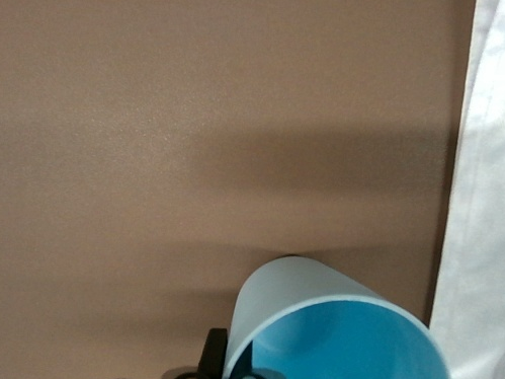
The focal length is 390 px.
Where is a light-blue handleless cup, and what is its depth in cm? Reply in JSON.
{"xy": [317, 327], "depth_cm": 20.4}
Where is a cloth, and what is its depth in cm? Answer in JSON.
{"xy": [504, 309], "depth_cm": 19.9}
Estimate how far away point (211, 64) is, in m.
0.186
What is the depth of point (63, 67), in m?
0.188
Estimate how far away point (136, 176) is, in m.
0.195
